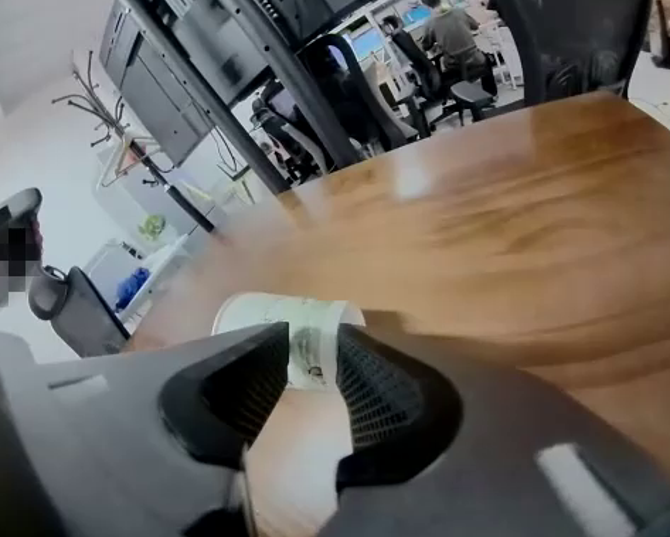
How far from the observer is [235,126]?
1.242 feet

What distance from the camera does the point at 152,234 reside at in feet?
2.649

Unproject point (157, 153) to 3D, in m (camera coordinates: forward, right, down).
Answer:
(0.758, -0.893, -0.541)

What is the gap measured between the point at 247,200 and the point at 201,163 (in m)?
0.537

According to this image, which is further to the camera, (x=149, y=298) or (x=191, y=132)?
(x=149, y=298)

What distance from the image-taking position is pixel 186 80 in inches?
11.11

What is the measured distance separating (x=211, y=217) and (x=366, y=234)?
1.678m

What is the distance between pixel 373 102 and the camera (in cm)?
70.3

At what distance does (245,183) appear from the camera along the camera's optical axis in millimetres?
1748

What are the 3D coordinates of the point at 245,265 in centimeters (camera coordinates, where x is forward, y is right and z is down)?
(34.4, -15.1, -0.2)

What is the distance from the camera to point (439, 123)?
5.894 feet

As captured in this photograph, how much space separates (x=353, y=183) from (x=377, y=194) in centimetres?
7.5

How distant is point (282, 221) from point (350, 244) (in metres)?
0.189

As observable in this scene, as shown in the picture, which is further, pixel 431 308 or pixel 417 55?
pixel 417 55

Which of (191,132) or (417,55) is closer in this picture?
(191,132)

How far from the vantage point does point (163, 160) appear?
78.6 centimetres

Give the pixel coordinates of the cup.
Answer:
(288, 312)

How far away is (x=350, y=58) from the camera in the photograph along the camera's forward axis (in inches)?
20.85
